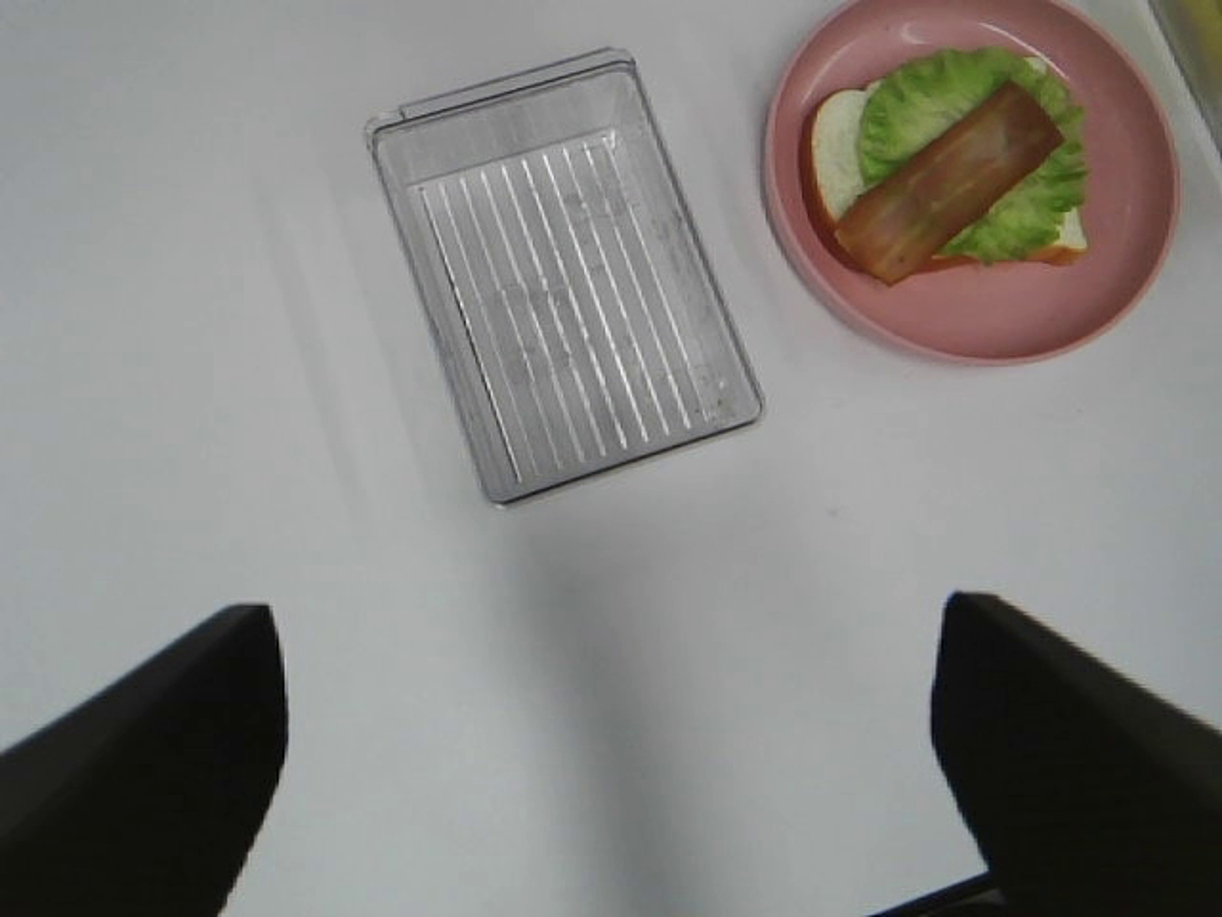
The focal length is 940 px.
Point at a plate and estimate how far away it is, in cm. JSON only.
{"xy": [1003, 314], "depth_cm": 48.4}
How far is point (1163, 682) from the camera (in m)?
0.46
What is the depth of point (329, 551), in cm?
44.5
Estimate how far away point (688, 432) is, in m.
0.47
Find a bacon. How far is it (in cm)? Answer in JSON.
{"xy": [948, 186], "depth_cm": 46.7}
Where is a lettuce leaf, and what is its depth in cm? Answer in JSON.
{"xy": [927, 94], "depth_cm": 48.3}
